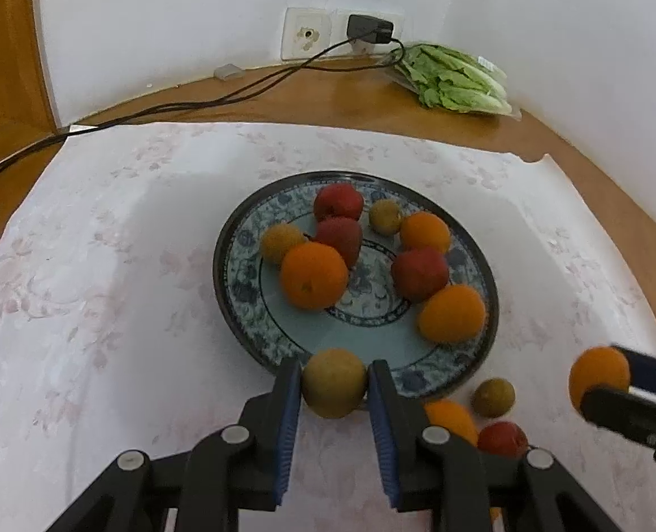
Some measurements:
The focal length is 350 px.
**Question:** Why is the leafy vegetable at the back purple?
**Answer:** It isn't purple; the leafy vegetable is green.

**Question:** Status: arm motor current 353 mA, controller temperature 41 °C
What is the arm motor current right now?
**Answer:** The arm motor current is 353 mA.

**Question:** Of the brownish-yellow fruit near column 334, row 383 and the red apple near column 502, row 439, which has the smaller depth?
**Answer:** The brownish-yellow fruit

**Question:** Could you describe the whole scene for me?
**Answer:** A patterned plate holding orange, red and brownish-yellow fruits sits on a pale floral covering over a wooden surface. A black gripper in front holds a round brownish-yellow fruit, and another gripper at the right has an orange fruit. Behind the plate are a leafy green vegetable, a black cable and wall sockets.

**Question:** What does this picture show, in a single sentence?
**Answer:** It shows robot grippers handling small round fruits around a decorated plate on a table with a light floral covering.

